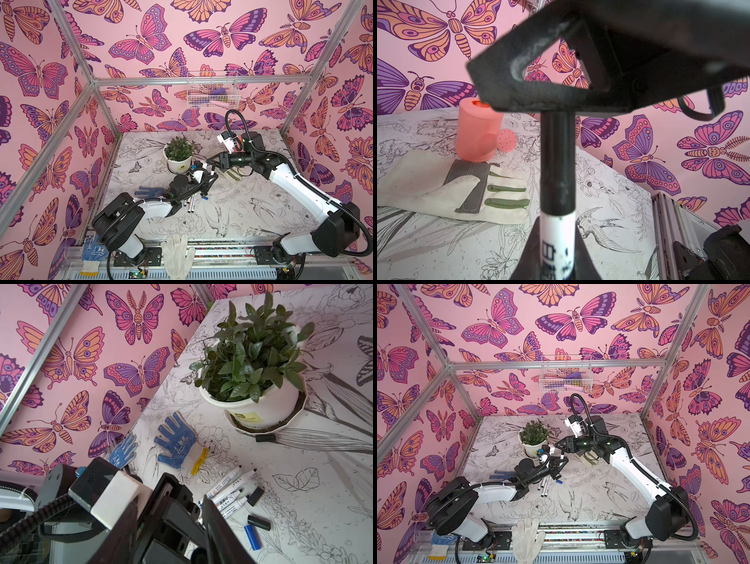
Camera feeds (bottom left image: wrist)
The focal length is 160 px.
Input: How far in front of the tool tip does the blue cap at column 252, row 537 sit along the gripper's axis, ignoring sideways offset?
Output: About 3.8 inches.
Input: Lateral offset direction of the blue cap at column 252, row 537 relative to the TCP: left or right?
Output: Right, I think.
